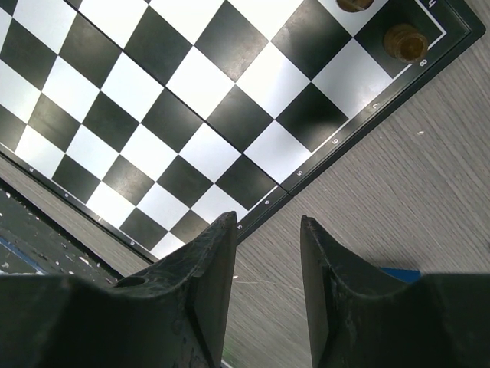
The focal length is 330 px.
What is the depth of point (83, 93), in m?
0.216
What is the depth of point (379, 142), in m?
0.217
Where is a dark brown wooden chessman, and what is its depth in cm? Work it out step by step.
Pixel: (405, 41)
Opposite edges: (398, 59), (414, 27)
Apparent size = sqrt((414 - 398)^2 + (59 - 27)^2) = 36 px
True size ≈ 1.5 cm
Depth = focal length * true size / apparent size = 330 * 1.5 / 36 = 13.8 cm
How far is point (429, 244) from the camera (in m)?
0.249
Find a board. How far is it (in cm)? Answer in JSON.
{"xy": [174, 109], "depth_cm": 21.1}
